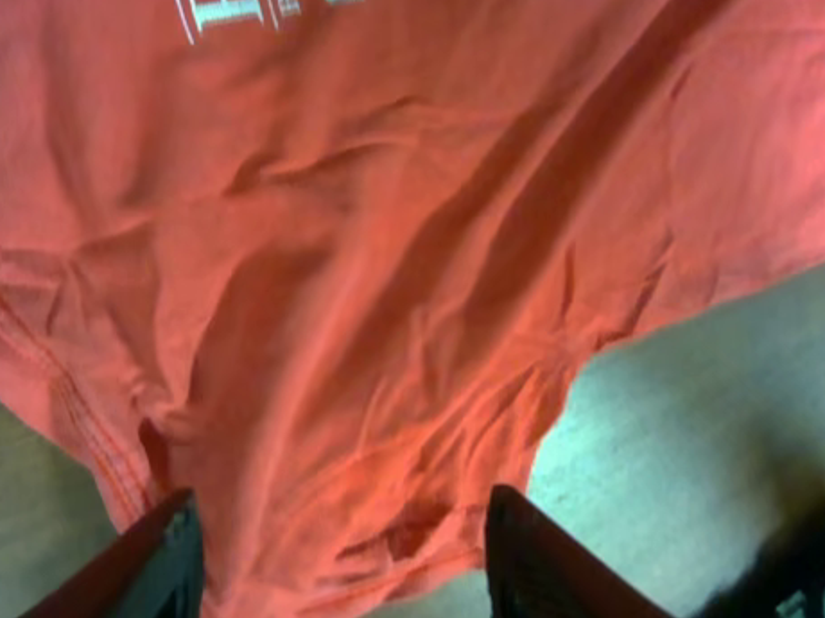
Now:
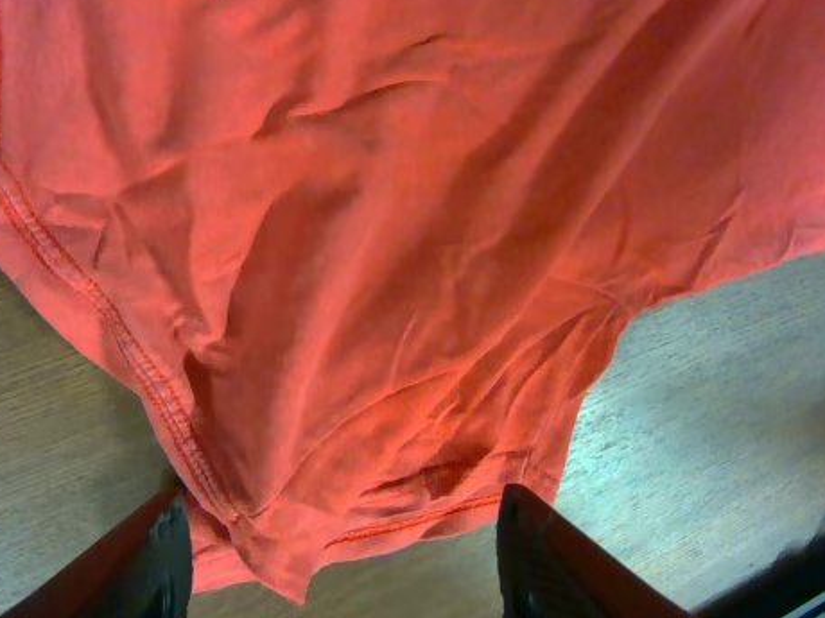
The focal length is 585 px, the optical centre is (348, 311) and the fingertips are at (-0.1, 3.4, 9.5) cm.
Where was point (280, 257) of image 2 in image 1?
[249, 320]
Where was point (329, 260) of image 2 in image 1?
[301, 324]
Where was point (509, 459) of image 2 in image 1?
[469, 513]
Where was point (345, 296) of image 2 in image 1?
[316, 361]
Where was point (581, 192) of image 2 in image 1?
[543, 253]
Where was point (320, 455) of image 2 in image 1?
[287, 529]
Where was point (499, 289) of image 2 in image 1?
[466, 350]
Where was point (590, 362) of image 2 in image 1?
[544, 412]
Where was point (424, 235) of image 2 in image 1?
[393, 297]
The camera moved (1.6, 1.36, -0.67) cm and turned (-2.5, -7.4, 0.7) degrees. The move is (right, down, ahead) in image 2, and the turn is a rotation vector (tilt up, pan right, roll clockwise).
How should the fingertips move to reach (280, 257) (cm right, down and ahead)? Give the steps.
Same point in image 1: (249, 320)
Lens distortion: small
Corrected for the turn = (249, 320) rotated by (2.5, 7.4, -0.7) degrees = (325, 295)
Parallax in x = 325 - 280 = 45 px
Pixels from centre = 325 - 348 = -23 px
Depth = (focal length × move right - pixels from centre × move ahead) / parallax = (585 × 1.6 - (-23) × (-0.67)) / 45 = (936 - 15.41) / 45 = 920.59 / 45 = 20.5 cm
Right of the camera = (x - centre x) × depth / focal length = (280 - 348) × 20.5 / 585 = -2.4 cm
Down from the camera = (y - centre y) × depth / focal length = (257 - 311) × 20.5 / 585 = -1.9 cm
From the fingertips = (right, down, depth) - fingertips = (-2.4, -1.9, 20.5) - (-0.1, 3.4, 9.5) = (-2.3, -5.3, 11.0) cm
If I closed now, would that point be between the fingertips? no
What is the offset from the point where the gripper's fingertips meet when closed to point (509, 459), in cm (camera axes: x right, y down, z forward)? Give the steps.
Same point in image 1: (469, 513)
Lens distortion: small
Corrected for the turn = (469, 513) rotated by (2.5, 7.4, -0.7) degrees = (550, 490)
Parallax in x = 550 - 509 = 41 px
Pixels from centre = 550 - 348 = 202 px
Depth = (focal length × move right - pixels from centre × move ahead) / parallax = (585 × 1.6 - 202 × (-0.67)) / 41 = (936 - (-135.34)) / 41 = 1071.34 / 41 = 26.1 cm
Right of the camera = (x - centre x) × depth / focal length = (509 - 348) × 26.1 / 585 = 7.2 cm
Down from the camera = (y - centre y) × depth / focal length = (459 - 311) × 26.1 / 585 = 6.6 cm
From the fingertips = (right, down, depth) - fingertips = (7.2, 6.6, 26.1) - (-0.1, 3.4, 9.5) = (7.3, 3.2, 16.6) cm
If I closed now, would that point be between the fingertips? no
